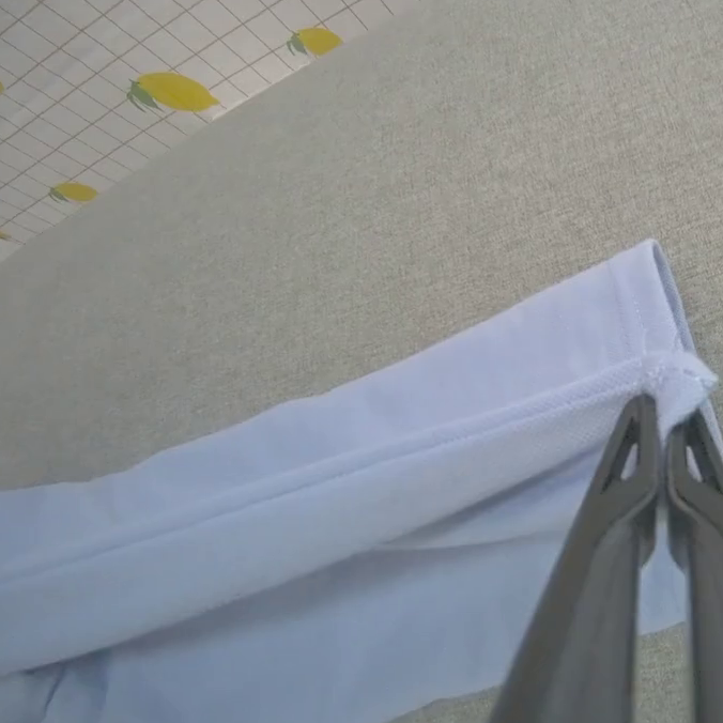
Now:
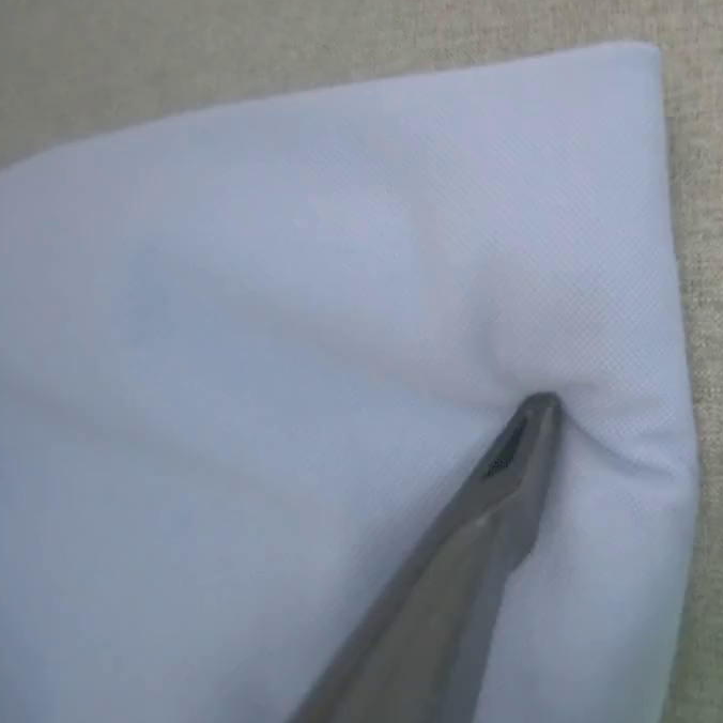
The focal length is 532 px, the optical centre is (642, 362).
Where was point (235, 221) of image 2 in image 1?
[244, 425]
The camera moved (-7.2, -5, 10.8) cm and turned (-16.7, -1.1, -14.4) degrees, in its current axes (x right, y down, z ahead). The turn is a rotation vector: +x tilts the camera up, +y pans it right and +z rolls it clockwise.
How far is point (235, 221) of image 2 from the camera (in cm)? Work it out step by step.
Match in image 1: (244, 425)
Lens distortion: too large to triangulate
Estimated depth ≈ 11.4 cm
